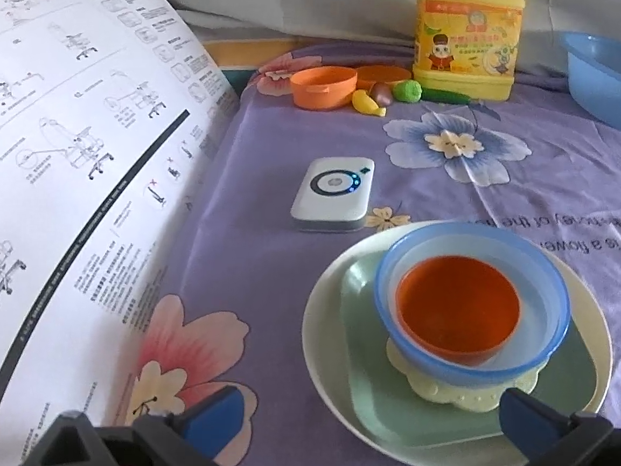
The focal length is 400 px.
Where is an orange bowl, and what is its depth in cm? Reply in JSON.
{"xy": [456, 305], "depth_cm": 21.8}
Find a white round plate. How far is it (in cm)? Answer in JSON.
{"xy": [487, 456], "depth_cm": 17.9}
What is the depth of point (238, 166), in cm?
39.3
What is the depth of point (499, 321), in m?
0.202
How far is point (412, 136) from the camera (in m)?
0.435
